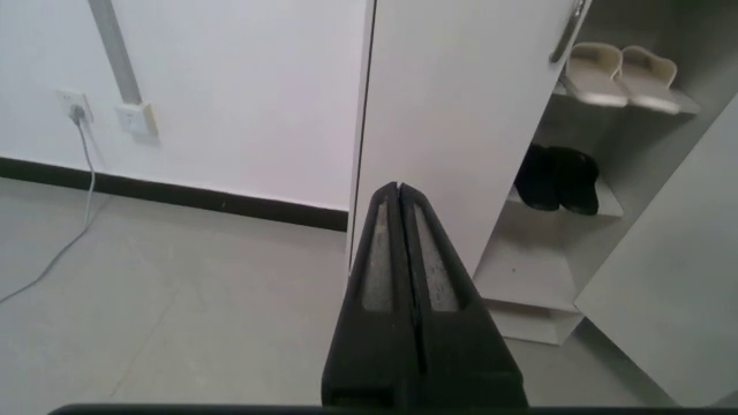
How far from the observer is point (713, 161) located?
1.386 feet

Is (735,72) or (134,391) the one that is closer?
(735,72)

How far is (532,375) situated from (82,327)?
31.54 inches

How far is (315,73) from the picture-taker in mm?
650

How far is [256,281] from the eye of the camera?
75.3 centimetres

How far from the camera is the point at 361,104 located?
427 millimetres

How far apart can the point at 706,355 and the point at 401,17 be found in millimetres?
563

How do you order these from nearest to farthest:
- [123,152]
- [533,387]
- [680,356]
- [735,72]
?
[735,72] → [680,356] → [533,387] → [123,152]

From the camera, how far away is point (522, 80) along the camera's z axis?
1.306ft

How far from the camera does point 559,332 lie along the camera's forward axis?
698 mm

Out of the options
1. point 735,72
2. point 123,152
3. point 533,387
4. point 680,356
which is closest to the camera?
point 735,72

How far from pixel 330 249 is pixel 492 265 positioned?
0.34 meters

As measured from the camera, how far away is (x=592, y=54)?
47.0 centimetres

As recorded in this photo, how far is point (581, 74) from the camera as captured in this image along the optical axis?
45.9 cm

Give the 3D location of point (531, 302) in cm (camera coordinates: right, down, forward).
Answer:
(28.3, 15.6, 64.5)

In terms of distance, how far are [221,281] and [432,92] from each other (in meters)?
0.56

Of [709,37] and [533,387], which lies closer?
[709,37]

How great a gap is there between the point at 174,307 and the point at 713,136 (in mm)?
837

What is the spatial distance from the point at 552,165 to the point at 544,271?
206 mm

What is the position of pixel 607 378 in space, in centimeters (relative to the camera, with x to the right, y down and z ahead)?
(44.1, 30.5, 68.3)

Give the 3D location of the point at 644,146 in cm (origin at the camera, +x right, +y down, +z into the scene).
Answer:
(40.1, -9.4, 54.0)

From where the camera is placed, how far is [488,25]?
1.203ft
